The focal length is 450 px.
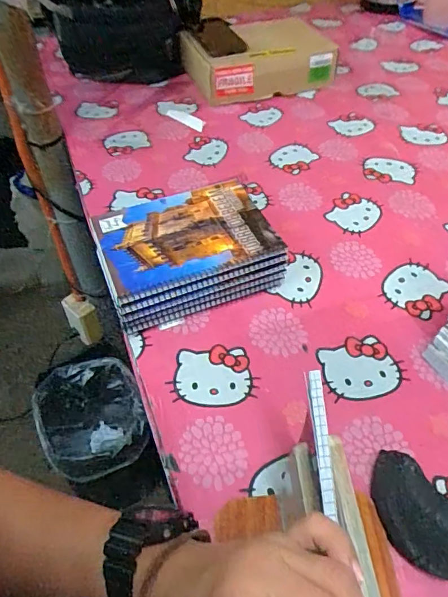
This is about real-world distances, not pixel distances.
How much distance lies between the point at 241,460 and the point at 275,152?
1.709 feet

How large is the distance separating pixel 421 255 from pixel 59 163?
0.61 meters

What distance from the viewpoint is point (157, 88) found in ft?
3.00

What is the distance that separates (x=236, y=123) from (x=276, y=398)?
575 mm

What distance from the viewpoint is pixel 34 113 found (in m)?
0.72

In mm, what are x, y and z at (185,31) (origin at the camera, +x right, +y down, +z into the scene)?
(-76, -529, 883)

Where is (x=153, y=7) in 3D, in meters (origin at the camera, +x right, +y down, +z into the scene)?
(-0.133, -0.553, 0.847)

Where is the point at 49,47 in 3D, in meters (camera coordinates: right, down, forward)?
(-0.409, -0.591, 1.049)

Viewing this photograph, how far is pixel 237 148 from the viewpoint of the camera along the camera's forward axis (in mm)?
764

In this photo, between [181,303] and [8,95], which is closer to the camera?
[181,303]

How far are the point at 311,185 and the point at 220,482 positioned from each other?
46.7 cm

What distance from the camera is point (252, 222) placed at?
0.54 m

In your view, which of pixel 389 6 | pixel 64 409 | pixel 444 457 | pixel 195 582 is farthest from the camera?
pixel 389 6

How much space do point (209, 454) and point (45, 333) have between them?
4.246ft

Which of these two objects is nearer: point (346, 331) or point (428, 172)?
point (346, 331)

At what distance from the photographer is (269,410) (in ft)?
1.45

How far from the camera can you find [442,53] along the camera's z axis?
1.07 meters

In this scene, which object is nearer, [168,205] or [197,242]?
[197,242]

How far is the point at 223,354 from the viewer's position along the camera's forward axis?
48.4cm

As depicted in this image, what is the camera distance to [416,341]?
48.9cm

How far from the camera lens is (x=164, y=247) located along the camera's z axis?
1.686 ft

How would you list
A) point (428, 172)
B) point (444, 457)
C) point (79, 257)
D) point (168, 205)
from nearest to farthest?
point (444, 457) → point (168, 205) → point (428, 172) → point (79, 257)

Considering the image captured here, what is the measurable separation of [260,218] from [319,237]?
0.344 feet
